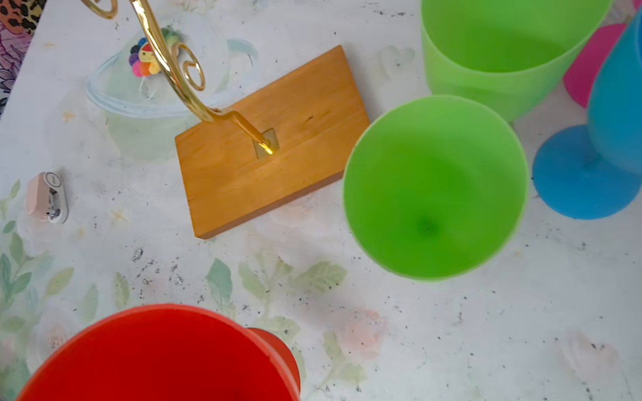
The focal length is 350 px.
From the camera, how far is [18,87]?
551 mm

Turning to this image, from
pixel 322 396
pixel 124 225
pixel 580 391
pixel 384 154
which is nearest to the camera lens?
pixel 384 154

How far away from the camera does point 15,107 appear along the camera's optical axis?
1.786 feet

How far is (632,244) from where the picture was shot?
27.6cm

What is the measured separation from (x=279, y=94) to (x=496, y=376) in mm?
320

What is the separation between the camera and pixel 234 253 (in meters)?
0.374

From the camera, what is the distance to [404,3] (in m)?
0.383

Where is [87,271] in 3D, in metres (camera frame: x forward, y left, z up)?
(0.429, 0.304, -0.087)

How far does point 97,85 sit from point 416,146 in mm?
494

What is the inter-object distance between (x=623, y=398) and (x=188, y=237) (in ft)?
1.366

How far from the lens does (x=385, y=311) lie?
315 mm

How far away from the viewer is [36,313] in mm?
439

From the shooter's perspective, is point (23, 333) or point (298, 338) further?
point (23, 333)

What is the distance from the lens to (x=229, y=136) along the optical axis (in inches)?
15.16

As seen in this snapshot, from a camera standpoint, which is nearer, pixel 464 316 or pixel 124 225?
pixel 464 316

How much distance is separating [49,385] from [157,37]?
191 millimetres

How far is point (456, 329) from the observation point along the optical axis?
295mm

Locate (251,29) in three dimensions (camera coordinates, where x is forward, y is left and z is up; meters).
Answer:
(0.437, 0.085, 0.191)

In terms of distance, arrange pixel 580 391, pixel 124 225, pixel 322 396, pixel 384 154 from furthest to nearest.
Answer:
1. pixel 124 225
2. pixel 322 396
3. pixel 580 391
4. pixel 384 154

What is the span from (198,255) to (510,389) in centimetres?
32.6

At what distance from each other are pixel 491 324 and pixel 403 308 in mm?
72

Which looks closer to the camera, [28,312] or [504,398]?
[504,398]

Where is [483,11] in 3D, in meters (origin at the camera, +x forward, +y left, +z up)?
(0.224, -0.097, 0.105)
